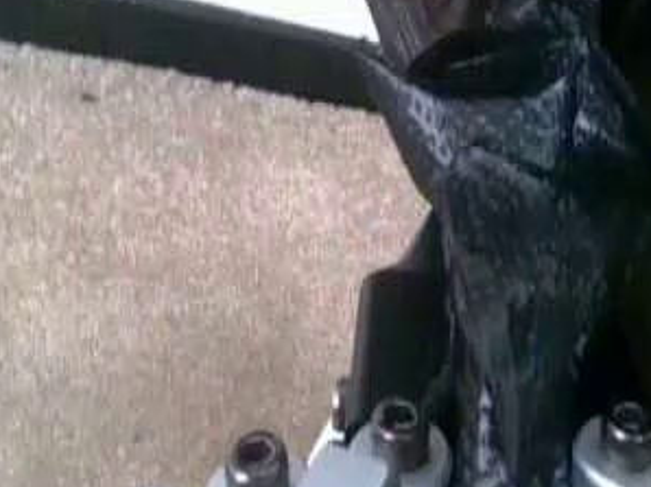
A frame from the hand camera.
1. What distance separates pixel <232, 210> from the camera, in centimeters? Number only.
51.7
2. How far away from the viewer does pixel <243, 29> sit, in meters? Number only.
0.536
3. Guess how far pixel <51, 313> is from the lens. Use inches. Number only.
17.6
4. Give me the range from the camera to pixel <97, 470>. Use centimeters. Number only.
41.5
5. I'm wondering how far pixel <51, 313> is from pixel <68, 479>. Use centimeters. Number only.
8.0
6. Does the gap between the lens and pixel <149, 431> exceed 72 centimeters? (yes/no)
No.
